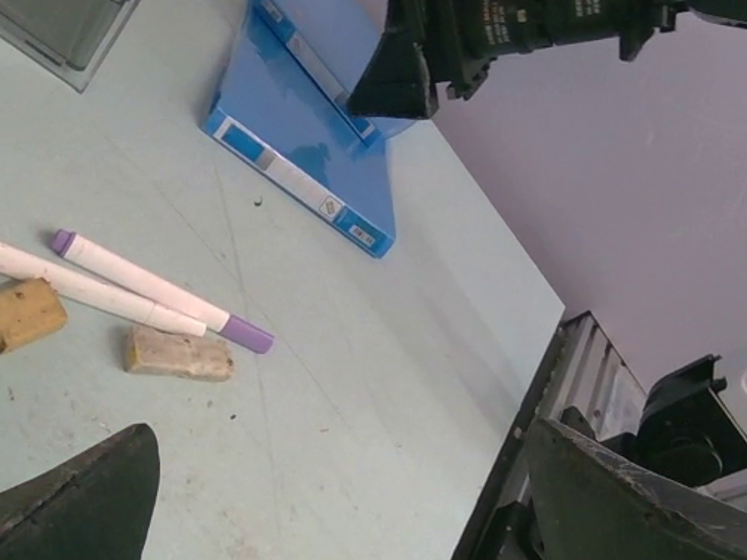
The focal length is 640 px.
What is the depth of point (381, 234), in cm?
47.7
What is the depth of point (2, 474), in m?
0.24
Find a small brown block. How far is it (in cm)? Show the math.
Position in the image: (18, 314)
Endpoints: (6, 289), (28, 342)
Span in pixels = sqrt((28 - 6)^2 + (342 - 289)^2) = 57 px
True span: about 2.4 cm
Distance = focal length * true span / span in pixels = 640 * 2.4 / 57 = 26.9 cm
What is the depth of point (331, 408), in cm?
37.8
